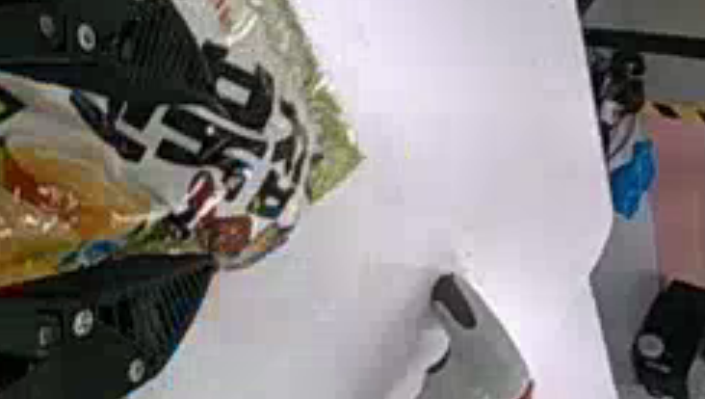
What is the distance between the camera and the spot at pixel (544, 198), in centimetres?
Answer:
55.8 centimetres
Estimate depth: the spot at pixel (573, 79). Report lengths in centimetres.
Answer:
53.9 centimetres
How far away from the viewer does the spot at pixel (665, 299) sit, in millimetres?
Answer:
3557 millimetres
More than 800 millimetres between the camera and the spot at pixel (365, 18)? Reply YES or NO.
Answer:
NO
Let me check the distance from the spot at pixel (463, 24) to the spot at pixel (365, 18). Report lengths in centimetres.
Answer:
9.2 centimetres
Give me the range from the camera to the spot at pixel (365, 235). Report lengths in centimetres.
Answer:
39.4 centimetres
